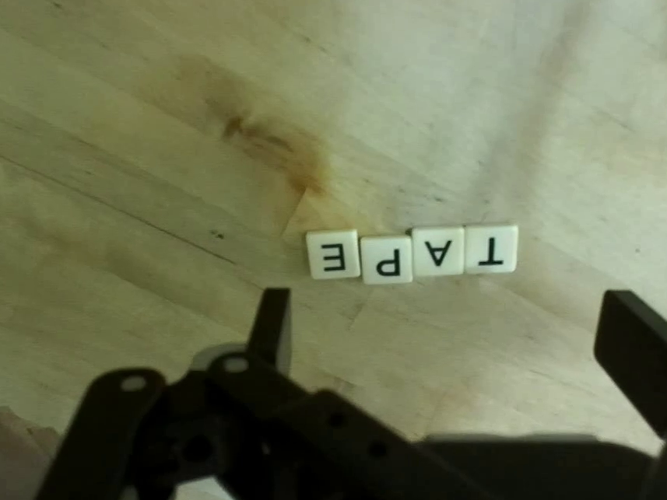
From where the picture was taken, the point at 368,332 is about 230 millimeters away.
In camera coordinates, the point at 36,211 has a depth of 214 millimeters.
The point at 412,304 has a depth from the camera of 223 millimeters.
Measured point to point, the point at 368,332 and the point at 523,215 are 75 millimeters apart.
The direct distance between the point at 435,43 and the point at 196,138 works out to 86 millimeters.
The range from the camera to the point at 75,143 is 202 millimeters.
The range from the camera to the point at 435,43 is 180 millimeters.
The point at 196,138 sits 199 millimeters from the camera.
